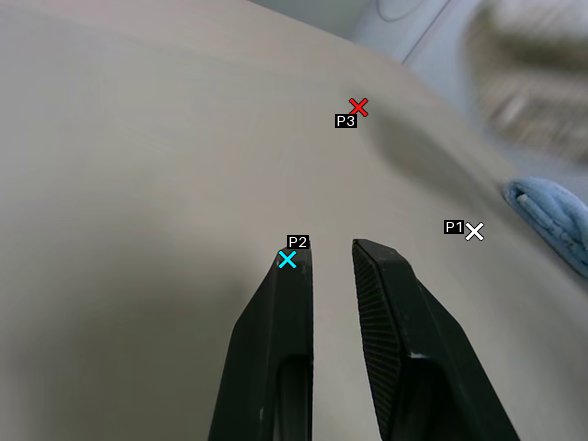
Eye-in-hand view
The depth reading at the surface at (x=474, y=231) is 323 mm.
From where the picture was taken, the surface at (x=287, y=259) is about 79 mm away.
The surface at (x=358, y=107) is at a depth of 396 mm.
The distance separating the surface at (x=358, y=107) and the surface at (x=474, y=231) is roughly 178 mm.
